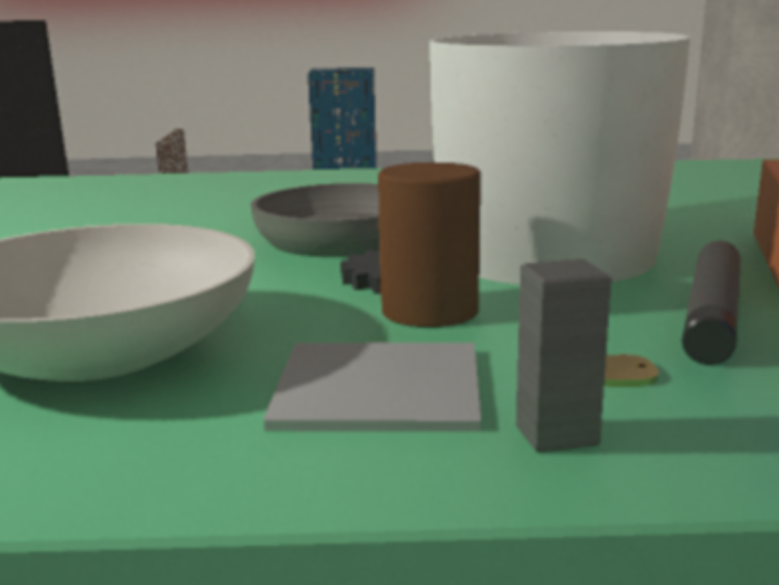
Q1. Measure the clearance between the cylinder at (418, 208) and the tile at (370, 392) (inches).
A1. 1.0 inches

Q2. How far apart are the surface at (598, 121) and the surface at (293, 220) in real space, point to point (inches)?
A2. 6.3 inches

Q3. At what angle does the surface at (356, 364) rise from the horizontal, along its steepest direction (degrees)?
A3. 0 deg

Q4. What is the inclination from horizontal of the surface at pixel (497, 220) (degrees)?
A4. 85 deg

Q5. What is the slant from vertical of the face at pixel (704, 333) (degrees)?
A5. 0 deg

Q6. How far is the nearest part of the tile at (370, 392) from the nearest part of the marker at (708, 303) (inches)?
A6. 3.0 inches

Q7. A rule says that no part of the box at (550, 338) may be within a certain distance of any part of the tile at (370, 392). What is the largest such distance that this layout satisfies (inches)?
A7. 0.4 inches

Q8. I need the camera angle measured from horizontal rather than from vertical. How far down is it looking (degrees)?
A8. 18 deg

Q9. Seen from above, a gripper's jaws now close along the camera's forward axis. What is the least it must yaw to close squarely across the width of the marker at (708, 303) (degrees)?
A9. 70 deg

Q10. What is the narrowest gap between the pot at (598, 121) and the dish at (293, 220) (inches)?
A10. 0.5 inches

